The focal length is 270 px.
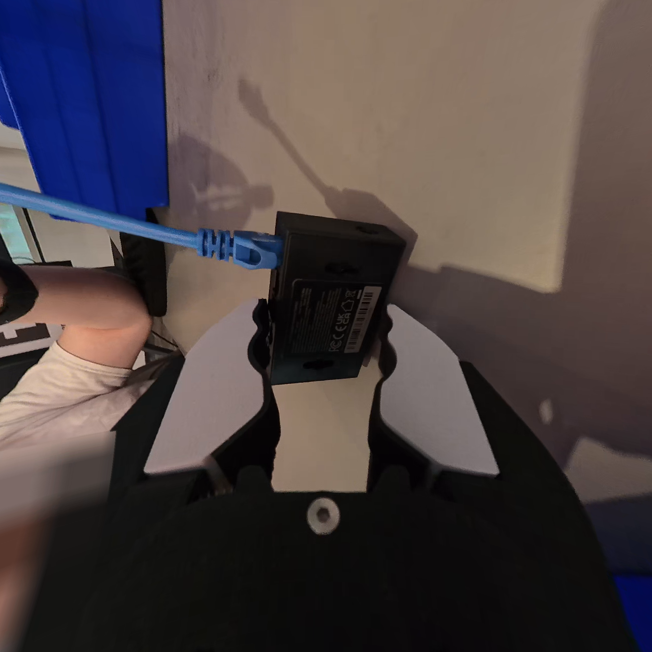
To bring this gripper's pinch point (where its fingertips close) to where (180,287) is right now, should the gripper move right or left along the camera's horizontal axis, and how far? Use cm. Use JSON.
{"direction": "left", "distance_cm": 18.9}

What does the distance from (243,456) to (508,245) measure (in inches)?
4.44

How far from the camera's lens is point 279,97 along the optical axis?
0.507ft

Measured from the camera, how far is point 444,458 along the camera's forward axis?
0.06m

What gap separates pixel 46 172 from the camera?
0.705ft

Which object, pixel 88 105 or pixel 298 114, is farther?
pixel 88 105

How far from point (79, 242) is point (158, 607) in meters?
3.33

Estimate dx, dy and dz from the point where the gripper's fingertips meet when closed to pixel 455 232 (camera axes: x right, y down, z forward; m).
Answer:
(0.054, -0.028, -0.030)

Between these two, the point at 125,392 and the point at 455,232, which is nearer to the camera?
the point at 455,232

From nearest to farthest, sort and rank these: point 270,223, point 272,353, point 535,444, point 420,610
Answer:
1. point 420,610
2. point 535,444
3. point 272,353
4. point 270,223

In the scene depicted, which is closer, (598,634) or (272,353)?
(598,634)

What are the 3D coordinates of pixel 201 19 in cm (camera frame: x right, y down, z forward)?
(-8.2, -20.2, 18.0)

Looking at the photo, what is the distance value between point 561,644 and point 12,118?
55.5 cm

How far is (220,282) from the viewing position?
0.889 ft

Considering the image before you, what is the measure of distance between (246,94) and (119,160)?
15.3 centimetres

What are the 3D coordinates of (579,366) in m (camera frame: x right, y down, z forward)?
(0.090, 0.014, 0.097)

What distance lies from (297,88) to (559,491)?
19.3cm

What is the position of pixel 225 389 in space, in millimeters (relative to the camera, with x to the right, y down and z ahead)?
(-29, 18, 78)

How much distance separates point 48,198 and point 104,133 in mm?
195

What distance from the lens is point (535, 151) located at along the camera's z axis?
89 mm

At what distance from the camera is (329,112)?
13.6 centimetres

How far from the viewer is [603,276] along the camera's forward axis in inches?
3.42

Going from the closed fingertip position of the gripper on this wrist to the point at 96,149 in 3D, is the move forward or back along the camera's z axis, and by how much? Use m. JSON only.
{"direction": "forward", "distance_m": 0.086}

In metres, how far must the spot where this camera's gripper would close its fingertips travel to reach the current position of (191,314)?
0.27

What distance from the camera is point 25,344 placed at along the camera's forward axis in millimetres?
691

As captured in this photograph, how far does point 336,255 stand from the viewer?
0.11 m

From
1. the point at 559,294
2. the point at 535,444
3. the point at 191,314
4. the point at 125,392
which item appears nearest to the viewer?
the point at 535,444
